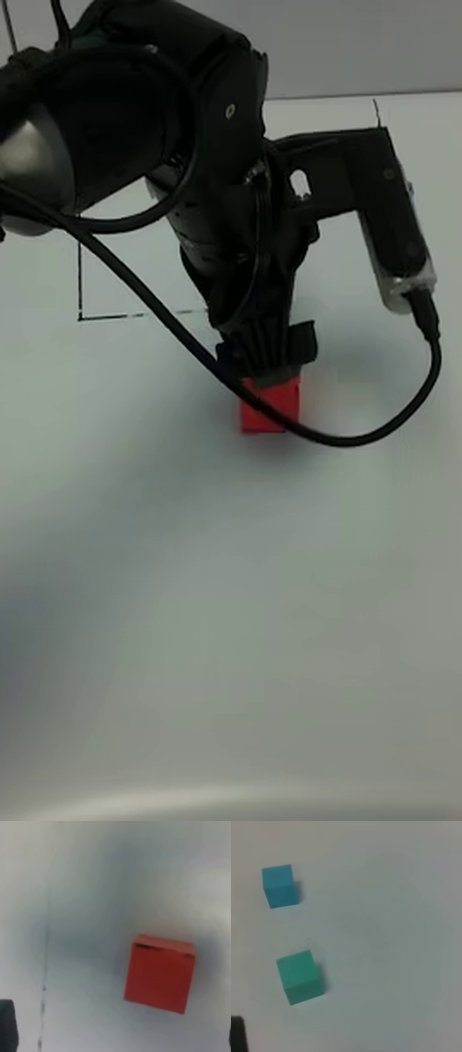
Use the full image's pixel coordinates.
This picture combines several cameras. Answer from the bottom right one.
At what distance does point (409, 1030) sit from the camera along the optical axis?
0.351 metres

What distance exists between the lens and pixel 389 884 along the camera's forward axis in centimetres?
48.8

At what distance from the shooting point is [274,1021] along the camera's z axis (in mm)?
362

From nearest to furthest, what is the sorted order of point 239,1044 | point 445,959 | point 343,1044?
point 239,1044
point 343,1044
point 445,959

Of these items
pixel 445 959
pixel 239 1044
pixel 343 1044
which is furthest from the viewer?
pixel 445 959

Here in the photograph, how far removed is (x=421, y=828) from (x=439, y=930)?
21.9cm

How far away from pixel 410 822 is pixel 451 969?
0.293m

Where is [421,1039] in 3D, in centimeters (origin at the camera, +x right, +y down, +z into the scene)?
(7.5, 10.2, 34.5)

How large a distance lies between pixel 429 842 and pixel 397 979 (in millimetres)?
261

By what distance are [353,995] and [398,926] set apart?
0.115 metres

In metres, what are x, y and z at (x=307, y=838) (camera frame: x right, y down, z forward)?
(-0.062, -0.156, 0.561)

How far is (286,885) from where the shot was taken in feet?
1.430

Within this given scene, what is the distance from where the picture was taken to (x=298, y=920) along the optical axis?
0.450 m

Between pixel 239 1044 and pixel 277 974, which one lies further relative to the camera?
pixel 277 974

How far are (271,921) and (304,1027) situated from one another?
0.156 m

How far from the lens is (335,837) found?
0.561 meters

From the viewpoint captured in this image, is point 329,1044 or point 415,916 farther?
point 415,916

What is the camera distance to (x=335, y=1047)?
1.121 feet

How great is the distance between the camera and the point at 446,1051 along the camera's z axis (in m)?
0.336

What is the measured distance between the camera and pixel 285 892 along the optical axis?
1.460 ft

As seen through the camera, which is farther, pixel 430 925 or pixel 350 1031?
pixel 430 925

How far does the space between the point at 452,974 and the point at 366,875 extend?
196 mm

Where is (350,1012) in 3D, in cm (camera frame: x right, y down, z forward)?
(0.4, 8.0, 36.5)
